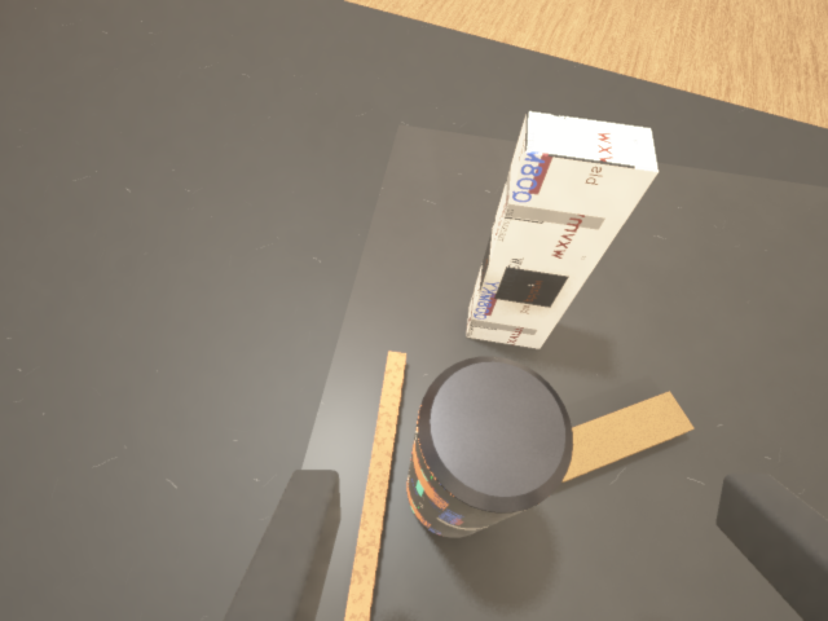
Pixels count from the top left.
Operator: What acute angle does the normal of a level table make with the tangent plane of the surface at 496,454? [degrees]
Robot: 90
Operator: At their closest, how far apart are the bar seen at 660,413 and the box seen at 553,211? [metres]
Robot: 0.058
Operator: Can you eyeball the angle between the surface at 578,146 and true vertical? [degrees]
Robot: 90
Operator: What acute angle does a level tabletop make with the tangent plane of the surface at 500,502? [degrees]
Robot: 43
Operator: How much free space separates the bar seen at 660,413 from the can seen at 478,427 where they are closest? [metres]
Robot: 0.026
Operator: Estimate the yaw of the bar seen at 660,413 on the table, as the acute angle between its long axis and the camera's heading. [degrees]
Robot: 66
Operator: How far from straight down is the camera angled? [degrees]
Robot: 30
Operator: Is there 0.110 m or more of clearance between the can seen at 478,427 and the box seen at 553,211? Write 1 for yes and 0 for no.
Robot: 0
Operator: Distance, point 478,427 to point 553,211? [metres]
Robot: 0.106
